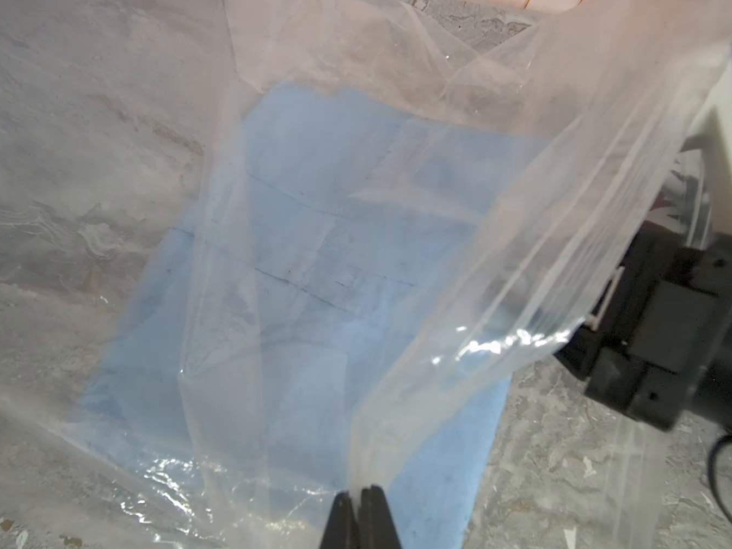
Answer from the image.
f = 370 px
Estimate the distance between the camera and the point at x=131, y=112. Give it in inches. Leave out the unit. -> 11.0
Which sits in front relative to the camera, the point at x=392, y=156 or the point at x=36, y=423? -> point at x=36, y=423
Which is closer: the point at x=720, y=124, the point at x=26, y=193? -> point at x=720, y=124
